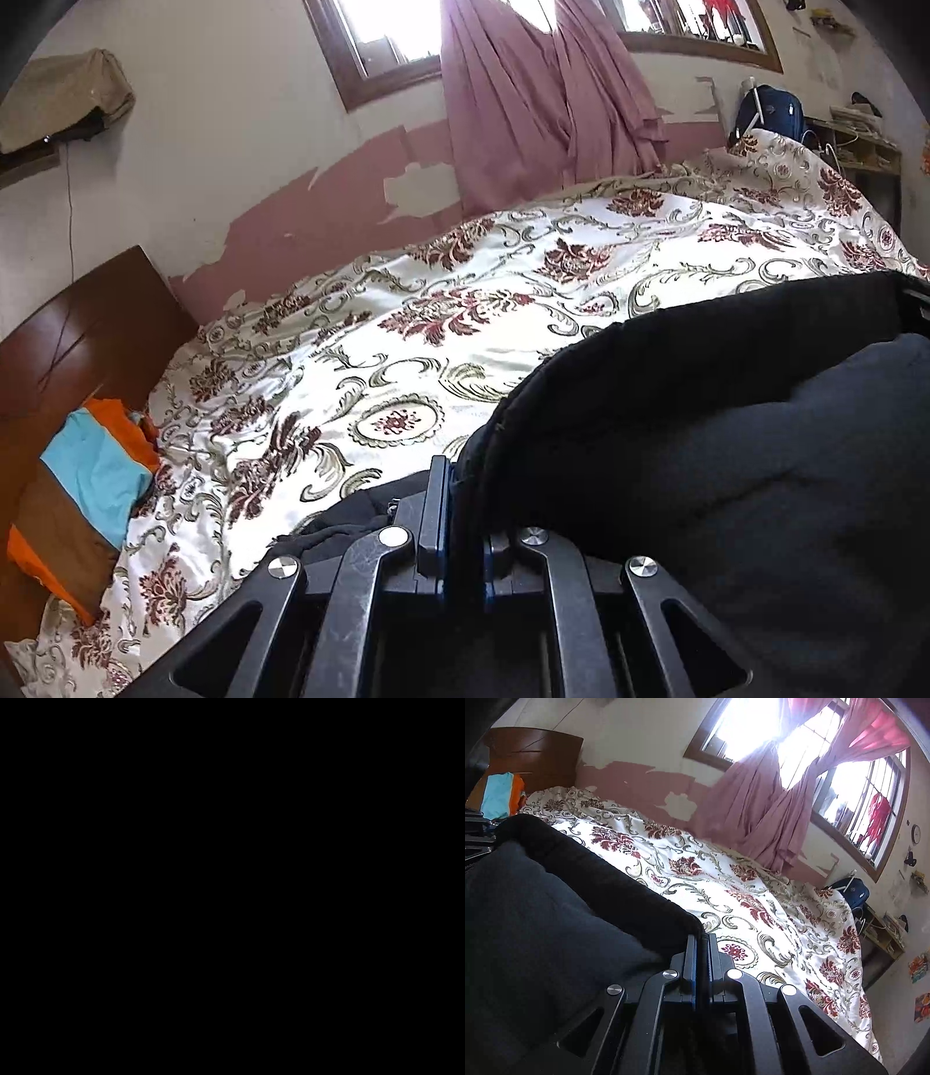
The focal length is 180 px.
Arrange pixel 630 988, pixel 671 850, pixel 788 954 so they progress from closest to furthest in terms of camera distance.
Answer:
pixel 630 988 → pixel 788 954 → pixel 671 850

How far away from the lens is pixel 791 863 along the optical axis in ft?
3.285

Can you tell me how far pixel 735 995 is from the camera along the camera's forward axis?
6.9 cm

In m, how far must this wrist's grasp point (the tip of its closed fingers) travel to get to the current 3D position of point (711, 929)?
0.184

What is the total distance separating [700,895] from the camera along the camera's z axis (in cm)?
41.6

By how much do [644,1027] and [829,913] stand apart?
40.82 inches

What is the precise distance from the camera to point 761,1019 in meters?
0.050

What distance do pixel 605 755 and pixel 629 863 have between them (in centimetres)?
123.2

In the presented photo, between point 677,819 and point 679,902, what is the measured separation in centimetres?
88.1

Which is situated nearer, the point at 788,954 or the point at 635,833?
the point at 788,954

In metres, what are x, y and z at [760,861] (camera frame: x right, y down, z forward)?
(0.364, -0.194, 1.018)

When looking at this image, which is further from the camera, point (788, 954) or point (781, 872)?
point (781, 872)

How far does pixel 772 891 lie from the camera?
76.5 cm

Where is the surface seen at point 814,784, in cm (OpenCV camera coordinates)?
(72.2, -68.6, 79.1)

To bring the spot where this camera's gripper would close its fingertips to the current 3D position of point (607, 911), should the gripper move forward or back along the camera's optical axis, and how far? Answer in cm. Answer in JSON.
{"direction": "forward", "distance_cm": 3.0}

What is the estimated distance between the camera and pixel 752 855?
3.348 ft

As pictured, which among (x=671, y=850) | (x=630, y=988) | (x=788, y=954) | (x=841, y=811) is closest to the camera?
(x=630, y=988)

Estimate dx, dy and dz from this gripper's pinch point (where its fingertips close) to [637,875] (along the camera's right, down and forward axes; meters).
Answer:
(-0.153, -0.083, 0.297)

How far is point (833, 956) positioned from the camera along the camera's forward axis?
57.5cm

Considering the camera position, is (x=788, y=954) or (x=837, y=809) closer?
(x=788, y=954)

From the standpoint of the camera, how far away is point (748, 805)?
91.3cm

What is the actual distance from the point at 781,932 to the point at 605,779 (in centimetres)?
146.7

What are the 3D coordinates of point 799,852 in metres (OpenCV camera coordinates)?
(0.647, -0.271, 1.012)

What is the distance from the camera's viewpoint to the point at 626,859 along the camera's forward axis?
43.0 cm

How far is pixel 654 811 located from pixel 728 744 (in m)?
0.697

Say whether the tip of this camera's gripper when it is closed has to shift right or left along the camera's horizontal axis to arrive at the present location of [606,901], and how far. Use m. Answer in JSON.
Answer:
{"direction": "left", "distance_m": 0.092}

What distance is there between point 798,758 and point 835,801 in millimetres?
393
